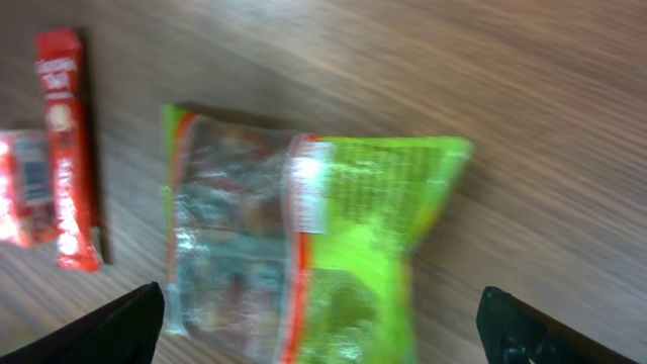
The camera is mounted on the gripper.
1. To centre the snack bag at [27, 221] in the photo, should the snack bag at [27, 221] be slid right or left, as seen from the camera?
right
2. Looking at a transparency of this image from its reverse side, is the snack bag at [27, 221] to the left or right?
right
